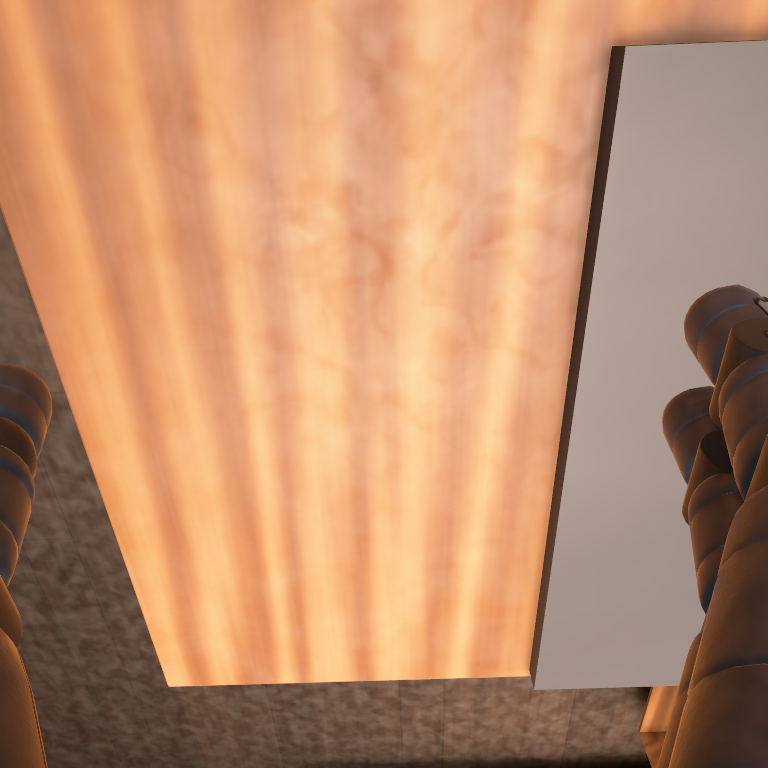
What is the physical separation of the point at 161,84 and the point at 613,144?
216 mm

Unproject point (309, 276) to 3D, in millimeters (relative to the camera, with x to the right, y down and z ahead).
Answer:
(-41, -60, 332)

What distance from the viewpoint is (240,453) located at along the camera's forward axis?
39.2 cm

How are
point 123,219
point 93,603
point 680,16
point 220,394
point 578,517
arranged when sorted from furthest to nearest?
point 93,603 → point 578,517 → point 220,394 → point 123,219 → point 680,16

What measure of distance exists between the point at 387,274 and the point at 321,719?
1857 mm

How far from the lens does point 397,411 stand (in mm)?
376

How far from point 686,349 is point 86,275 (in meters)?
0.338

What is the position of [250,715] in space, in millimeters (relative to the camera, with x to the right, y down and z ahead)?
(-405, 1007, 1812)

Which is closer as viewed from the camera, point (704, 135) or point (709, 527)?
point (709, 527)

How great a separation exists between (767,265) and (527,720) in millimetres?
1892

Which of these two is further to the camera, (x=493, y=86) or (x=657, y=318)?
(x=657, y=318)

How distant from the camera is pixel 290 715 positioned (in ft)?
5.950

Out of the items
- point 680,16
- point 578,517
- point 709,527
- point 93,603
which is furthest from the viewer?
point 93,603

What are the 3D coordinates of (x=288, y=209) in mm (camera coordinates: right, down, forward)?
(-50, -92, 314)

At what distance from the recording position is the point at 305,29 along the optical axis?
273 mm

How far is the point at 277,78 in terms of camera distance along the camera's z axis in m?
0.283

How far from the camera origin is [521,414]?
0.378 m

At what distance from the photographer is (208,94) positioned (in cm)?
28.6

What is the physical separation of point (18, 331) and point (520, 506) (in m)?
1.131

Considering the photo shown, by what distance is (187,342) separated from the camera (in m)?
0.351

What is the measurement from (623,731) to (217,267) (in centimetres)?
209.8

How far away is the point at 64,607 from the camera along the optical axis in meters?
1.570
